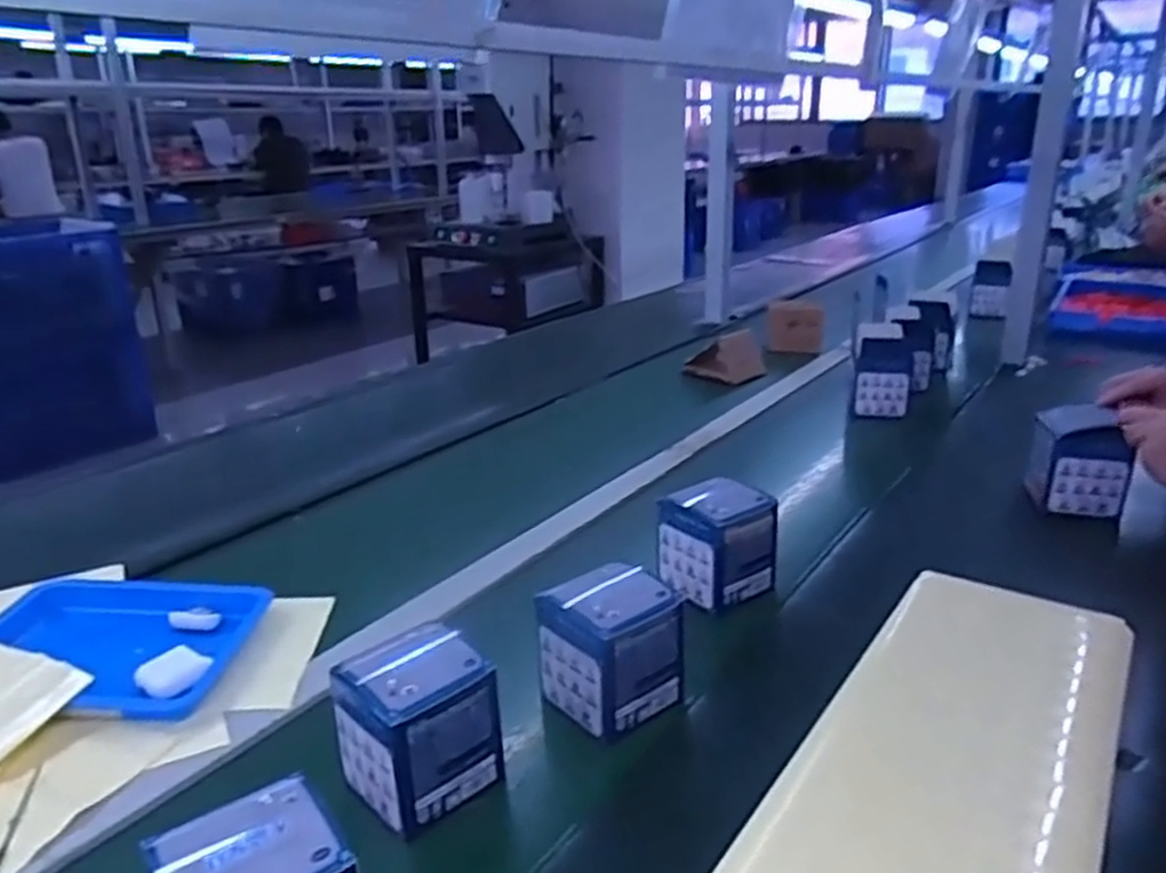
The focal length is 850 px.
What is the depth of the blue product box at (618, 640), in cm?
65.2
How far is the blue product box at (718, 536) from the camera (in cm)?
81.7
